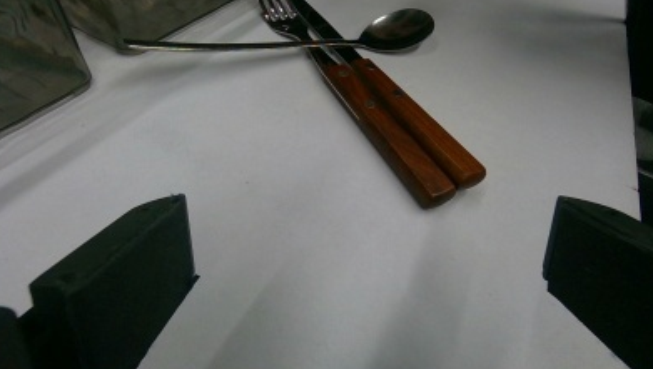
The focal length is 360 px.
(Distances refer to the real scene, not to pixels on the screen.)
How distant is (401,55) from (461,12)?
0.318ft

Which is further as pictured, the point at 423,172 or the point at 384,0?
the point at 384,0

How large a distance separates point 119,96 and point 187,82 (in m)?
0.03

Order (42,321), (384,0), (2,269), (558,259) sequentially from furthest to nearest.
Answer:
(384,0)
(2,269)
(558,259)
(42,321)

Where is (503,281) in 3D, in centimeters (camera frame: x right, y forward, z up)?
(6.9, 14.0, -3.8)

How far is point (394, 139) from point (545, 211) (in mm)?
78

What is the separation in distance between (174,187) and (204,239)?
0.093ft

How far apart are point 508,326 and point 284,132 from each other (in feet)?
0.41

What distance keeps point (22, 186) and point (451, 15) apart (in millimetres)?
288

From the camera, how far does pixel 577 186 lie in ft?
0.58

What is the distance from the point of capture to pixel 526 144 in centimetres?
19.4

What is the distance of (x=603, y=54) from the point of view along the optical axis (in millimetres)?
271

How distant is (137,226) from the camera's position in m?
0.07

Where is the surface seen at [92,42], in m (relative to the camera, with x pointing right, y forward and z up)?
(-0.130, 0.202, 0.079)

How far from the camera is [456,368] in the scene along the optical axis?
4.63 inches

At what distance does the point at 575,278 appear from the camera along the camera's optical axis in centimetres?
7.5

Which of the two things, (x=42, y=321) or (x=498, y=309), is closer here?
(x=42, y=321)

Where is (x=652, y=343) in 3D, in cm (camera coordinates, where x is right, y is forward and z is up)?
(5.7, 6.2, -2.8)

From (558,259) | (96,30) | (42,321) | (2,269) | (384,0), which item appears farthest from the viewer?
(384,0)

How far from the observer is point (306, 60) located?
216 millimetres

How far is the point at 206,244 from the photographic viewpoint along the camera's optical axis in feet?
0.44

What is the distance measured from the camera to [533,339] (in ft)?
0.41

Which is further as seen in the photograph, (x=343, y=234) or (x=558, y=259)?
(x=343, y=234)
